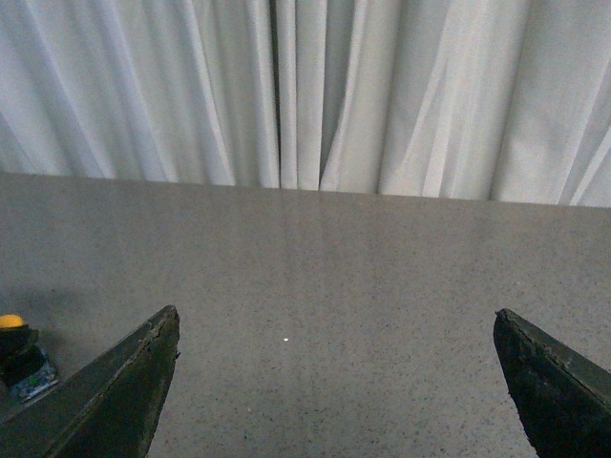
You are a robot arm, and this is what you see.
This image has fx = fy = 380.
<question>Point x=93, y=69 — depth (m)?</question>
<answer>0.674</answer>
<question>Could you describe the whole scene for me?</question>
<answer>A mostly bare grey surface stretches out in front of a pale backdrop hanging in folds. Two dark gripper fingers reach in from the lower corners, and a dark object with a bit of orange peeks in at the left edge.</answer>
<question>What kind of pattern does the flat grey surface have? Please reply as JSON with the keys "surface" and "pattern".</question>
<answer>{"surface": "flat grey surface", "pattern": "fine speckles"}</answer>
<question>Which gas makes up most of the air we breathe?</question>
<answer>Nitrogen</answer>
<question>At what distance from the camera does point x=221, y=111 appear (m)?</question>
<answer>0.646</answer>
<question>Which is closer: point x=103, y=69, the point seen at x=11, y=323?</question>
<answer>point seen at x=11, y=323</answer>
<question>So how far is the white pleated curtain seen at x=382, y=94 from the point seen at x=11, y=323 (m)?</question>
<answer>0.536</answer>
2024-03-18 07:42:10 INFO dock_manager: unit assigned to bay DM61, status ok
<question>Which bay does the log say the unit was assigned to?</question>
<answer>The unit was assigned to bay DM61.</answer>
